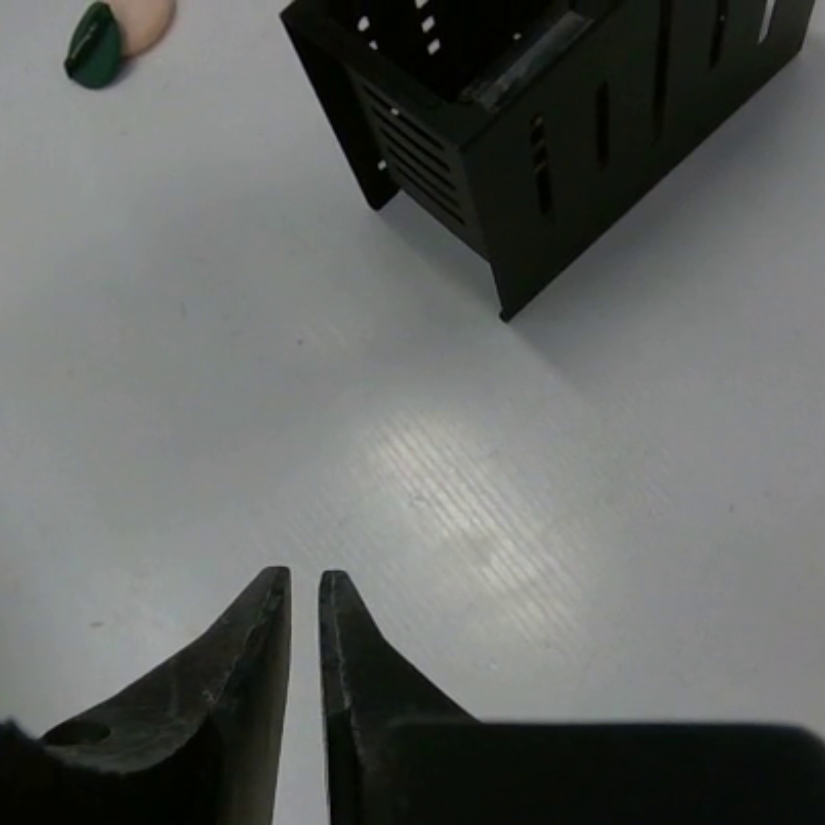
Input: Should you shift left or right to be lined up with the black slotted organizer box at (x=528, y=118)?
(A) right
(B) left
Output: A
Input: How far is the black slotted organizer box at (x=528, y=118) beyond where the jaws currently end, along the gripper axis?
(A) 84.9 centimetres
(B) 40.9 centimetres
(C) 176.1 centimetres
(D) 19.7 centimetres
Output: D
